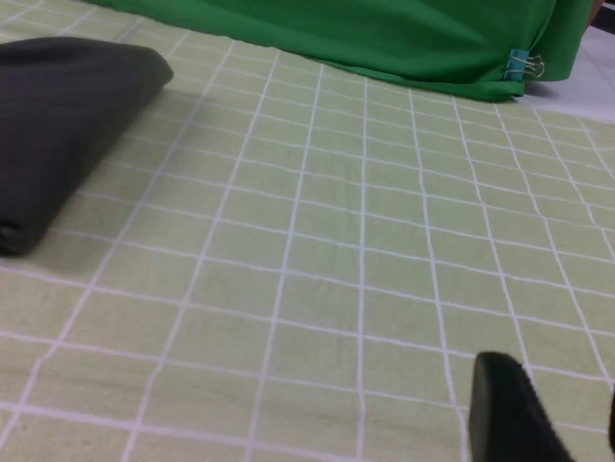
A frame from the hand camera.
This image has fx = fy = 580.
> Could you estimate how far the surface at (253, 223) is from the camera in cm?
Roughly 36.8 centimetres.
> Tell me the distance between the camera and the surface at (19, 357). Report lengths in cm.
Roughly 26.9 centimetres.
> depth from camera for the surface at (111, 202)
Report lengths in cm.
Roughly 36.9 centimetres.
